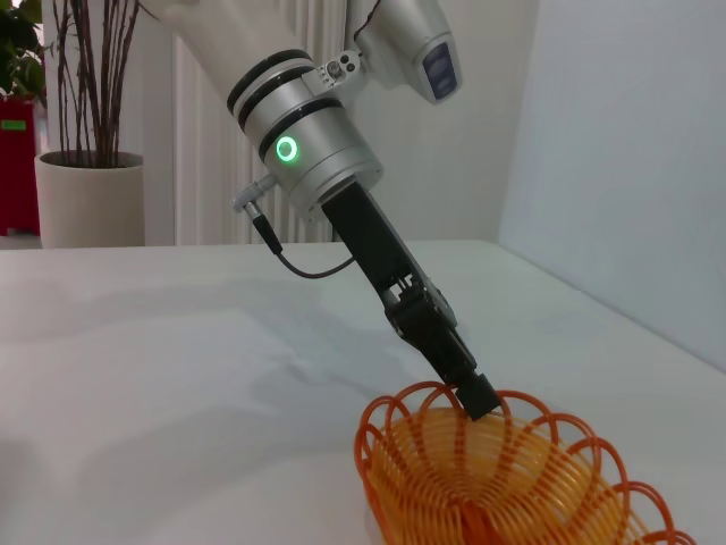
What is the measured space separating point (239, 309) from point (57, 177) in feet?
5.699

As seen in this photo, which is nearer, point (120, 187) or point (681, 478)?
point (681, 478)

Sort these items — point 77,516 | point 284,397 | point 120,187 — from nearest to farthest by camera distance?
1. point 77,516
2. point 284,397
3. point 120,187

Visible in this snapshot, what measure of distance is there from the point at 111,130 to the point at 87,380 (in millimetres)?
1996

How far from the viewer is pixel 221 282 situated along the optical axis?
0.648 m

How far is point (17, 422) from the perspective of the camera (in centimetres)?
40.3

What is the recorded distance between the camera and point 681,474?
0.410m

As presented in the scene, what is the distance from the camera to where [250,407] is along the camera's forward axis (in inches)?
17.27

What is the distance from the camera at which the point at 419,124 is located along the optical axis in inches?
47.61

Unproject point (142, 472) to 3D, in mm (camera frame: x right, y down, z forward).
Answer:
(-121, 106, 368)

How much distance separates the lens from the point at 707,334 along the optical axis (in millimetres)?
574

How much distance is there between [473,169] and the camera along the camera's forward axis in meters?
1.030

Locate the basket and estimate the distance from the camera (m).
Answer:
[499,477], 0.351 m

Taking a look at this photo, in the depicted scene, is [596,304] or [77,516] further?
[596,304]

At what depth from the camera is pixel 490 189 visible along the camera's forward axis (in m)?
0.983

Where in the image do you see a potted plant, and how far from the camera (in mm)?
(79,170), 2065 mm

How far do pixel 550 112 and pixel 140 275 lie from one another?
1.557ft

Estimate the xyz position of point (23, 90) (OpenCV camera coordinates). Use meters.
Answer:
(-1.378, -0.729, 2.751)

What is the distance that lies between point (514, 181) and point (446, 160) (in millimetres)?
282
